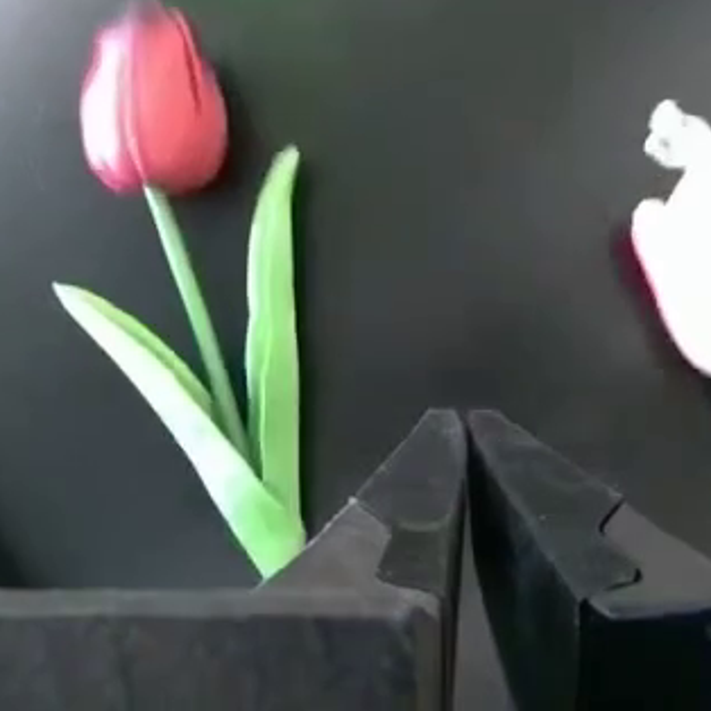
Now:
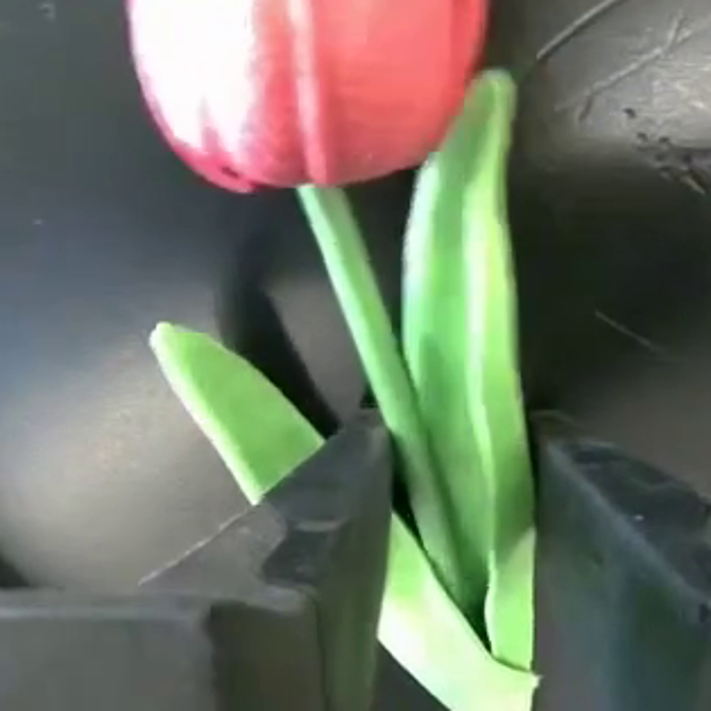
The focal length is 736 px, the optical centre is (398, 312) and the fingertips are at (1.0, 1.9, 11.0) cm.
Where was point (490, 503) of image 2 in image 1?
[263, 395]
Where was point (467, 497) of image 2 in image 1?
[255, 392]
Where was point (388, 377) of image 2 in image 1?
[194, 303]
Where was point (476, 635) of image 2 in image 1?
[250, 466]
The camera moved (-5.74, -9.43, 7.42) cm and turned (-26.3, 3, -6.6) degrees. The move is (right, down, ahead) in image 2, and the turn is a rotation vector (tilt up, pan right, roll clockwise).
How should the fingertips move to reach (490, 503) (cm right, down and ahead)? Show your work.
Same point in image 1: (263, 395)
Lens distortion: small
Without the rotation = (263, 395) rotated by (26.3, -3, 6.6) degrees = (224, 25)
Parallax in y = 25 - 503 = -478 px
Pixels from centre = 25 - 312 = -287 px
Depth = (focal length · move down - pixels from centre · move ahead) / parallax = (736 · (-9.43) - (-287) · 7.42) / (-478) = (-6940.48 - (-2129.54)) / (-478) = -4810.94 / (-478) = 10.1 cm
Right of the camera = (x - centre x) · depth / focal length = (490 - 398) · 10.1 / 736 = 1.3 cm
Down from the camera = (y - centre y) · depth / focal length = (503 - 312) · 10.1 / 736 = 2.6 cm
From the fingertips = (right, down, depth) - fingertips = (1.3, 2.6, 10.1) - (1.0, 1.9, 11.0) = (0.3, 0.7, -0.9) cm
Would closing now pinch that exact spot? yes
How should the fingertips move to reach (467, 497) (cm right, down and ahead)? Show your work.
Same point in image 1: (255, 392)
Lens distortion: small
Without the rotation = (255, 392) rotated by (26.3, -3, 6.6) degrees = (215, 21)
Parallax in y = 21 - 497 = -476 px
Pixels from centre = 21 - 312 = -291 px
Depth = (focal length · move down - pixels from centre · move ahead) / parallax = (736 · (-9.43) - (-291) · 7.42) / (-476) = (-6940.48 - (-2159.22)) / (-476) = -4781.26 / (-476) = 10.0 cm
Right of the camera = (x - centre x) · depth / focal length = (467 - 398) · 10.0 / 736 = 0.9 cm
Down from the camera = (y - centre y) · depth / focal length = (497 - 312) · 10.0 / 736 = 2.5 cm
From the fingertips = (right, down, depth) - fingertips = (0.9, 2.5, 10.0) - (1.0, 1.9, 11.0) = (-0.1, 0.6, -1.0) cm
Would closing now pinch that exact spot? yes
